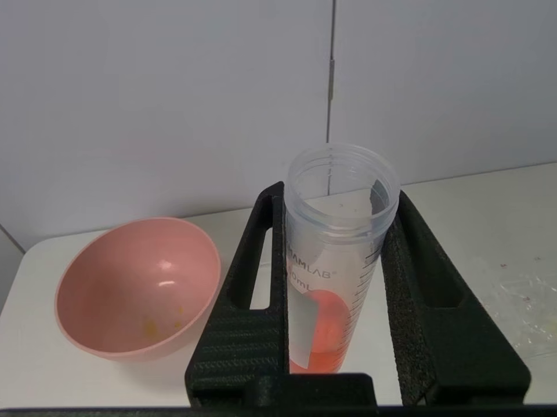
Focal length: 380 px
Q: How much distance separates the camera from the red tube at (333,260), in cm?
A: 10.9
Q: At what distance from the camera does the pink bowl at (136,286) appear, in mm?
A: 421
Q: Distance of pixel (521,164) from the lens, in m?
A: 0.532
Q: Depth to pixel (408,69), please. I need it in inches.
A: 15.6
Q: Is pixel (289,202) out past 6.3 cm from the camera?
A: yes
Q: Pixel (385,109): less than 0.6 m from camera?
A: yes
